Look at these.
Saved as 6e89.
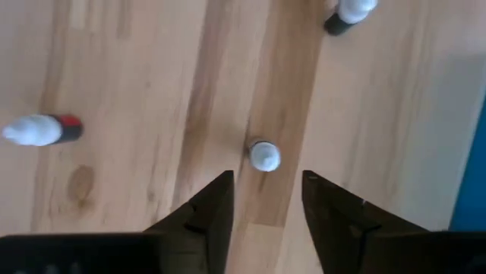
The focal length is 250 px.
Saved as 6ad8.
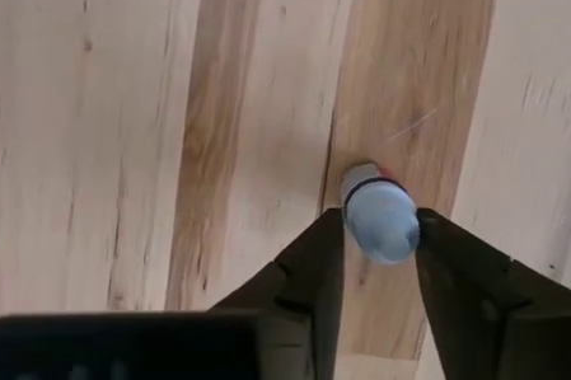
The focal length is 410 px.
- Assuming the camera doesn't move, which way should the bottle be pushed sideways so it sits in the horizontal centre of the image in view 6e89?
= right
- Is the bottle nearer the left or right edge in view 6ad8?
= right
